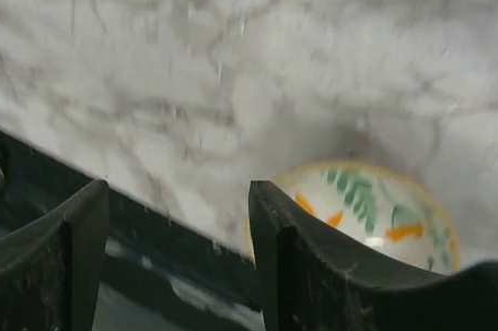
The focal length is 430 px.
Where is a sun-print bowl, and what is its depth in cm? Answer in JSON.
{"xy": [378, 207], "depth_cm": 29.0}
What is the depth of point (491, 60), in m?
0.24
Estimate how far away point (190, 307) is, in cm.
41.7
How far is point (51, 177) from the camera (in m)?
0.41
